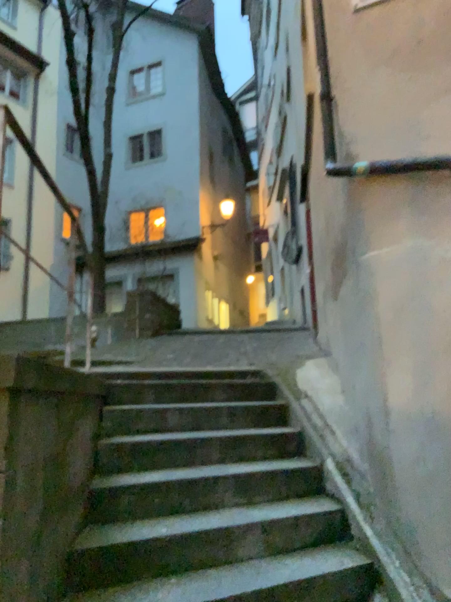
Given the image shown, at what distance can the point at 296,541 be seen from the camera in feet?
8.40

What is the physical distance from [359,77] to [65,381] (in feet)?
7.67

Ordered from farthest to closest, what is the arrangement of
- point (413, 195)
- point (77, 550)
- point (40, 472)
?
point (413, 195), point (77, 550), point (40, 472)

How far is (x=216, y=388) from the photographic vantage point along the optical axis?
13.3 ft

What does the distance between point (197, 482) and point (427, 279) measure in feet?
5.37

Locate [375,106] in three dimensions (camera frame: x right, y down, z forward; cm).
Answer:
(86, -107, 284)

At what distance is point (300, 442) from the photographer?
337 cm

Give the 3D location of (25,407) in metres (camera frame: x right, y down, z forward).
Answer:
(-0.61, 0.35, 1.55)

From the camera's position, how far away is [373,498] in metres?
2.72

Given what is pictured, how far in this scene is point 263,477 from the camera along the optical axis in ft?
9.69

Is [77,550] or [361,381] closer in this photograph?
[77,550]

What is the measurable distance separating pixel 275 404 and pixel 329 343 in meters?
0.90

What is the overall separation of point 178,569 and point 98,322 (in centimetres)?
214

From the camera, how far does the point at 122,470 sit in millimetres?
2752

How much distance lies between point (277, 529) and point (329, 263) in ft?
6.91

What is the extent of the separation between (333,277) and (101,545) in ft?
8.51

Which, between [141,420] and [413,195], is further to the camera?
[141,420]

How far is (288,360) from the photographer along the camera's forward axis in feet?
14.9

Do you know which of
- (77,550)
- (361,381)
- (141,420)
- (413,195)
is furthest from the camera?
(141,420)

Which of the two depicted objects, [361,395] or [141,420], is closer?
[361,395]

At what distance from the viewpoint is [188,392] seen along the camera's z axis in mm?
3865

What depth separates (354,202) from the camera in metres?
2.98

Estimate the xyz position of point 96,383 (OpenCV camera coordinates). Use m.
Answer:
(-0.69, 0.48, 2.71)
